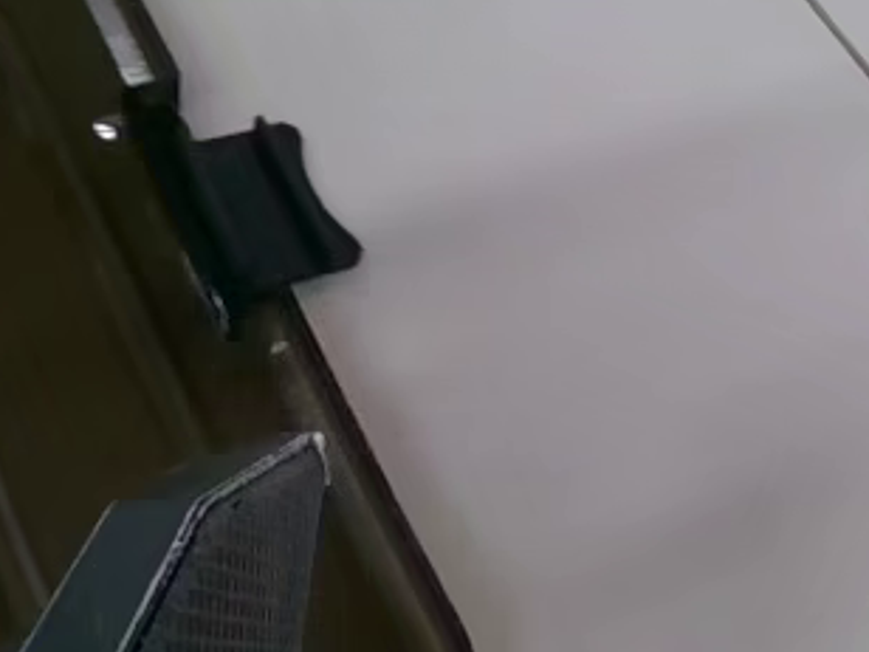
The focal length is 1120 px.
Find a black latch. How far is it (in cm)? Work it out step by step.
Location: (258, 232)
Opposite edges: (175, 224), (300, 157)
Size in the image = √((300 − 175)² + (224 − 157)²) = 142 px
Actual size ≈ 2.6 cm
Depth = focal length × actual size / size in the image = 1120 × 2.6 / 142 = 20.5 cm
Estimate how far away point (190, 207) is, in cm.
20.0
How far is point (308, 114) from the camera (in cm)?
21.9
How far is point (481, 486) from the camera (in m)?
0.19
